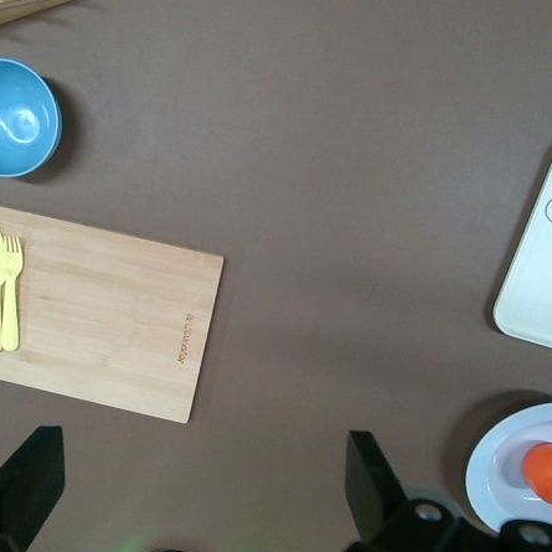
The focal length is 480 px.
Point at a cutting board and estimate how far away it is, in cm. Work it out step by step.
Location: (114, 307)
Endpoints: (64, 394), (101, 230)
Apparent size = √((101 − 64)² + (394 − 230)²) = 168 px
True size ≈ 23.7 cm
Depth = focal length × true size / apparent size = 480 × 23.7 / 168 = 67.7 cm
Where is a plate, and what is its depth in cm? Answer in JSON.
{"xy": [500, 494], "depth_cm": 66.2}
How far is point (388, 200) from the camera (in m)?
0.613
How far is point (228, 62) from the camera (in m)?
0.591
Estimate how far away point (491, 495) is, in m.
0.658
